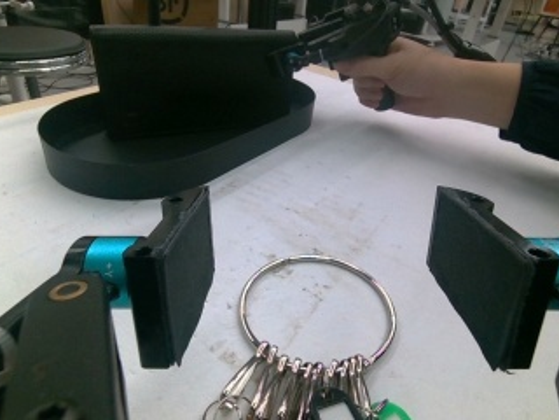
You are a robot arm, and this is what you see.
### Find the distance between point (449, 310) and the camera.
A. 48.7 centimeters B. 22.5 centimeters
B. 22.5 centimeters

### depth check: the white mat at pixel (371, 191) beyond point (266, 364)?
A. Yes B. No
A. Yes

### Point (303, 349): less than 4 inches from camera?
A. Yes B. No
B. No

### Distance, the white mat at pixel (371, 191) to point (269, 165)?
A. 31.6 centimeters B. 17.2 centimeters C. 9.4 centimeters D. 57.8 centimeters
C. 9.4 centimeters

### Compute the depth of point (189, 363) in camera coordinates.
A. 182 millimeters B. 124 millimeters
A. 182 millimeters

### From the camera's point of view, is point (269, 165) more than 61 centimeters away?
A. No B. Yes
A. No

